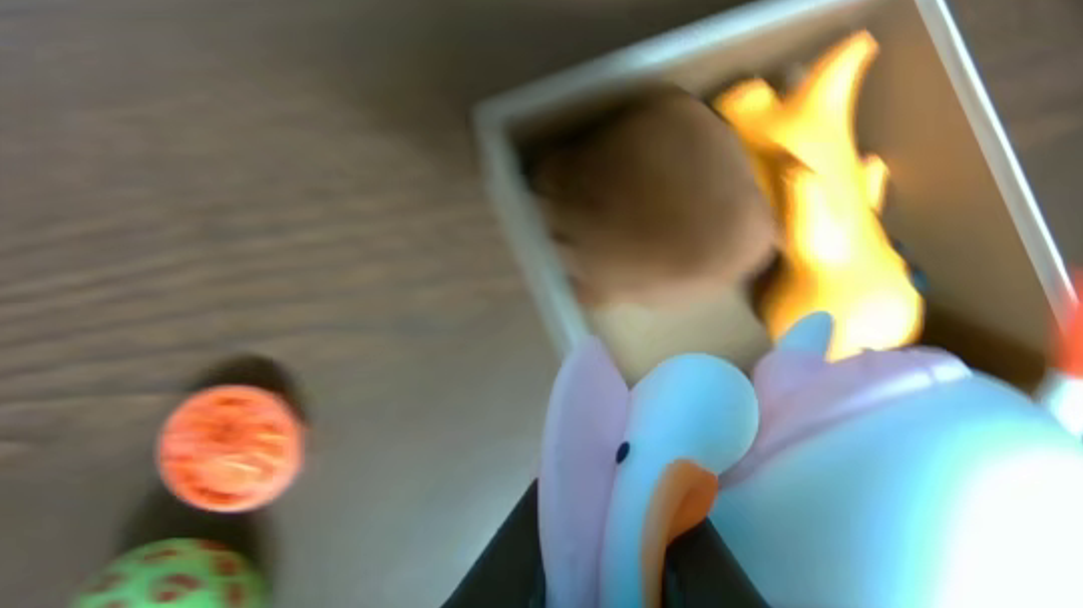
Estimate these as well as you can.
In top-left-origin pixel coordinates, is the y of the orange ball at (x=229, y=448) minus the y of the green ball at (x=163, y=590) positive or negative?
negative
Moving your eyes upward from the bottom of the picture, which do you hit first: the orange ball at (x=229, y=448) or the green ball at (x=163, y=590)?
the green ball
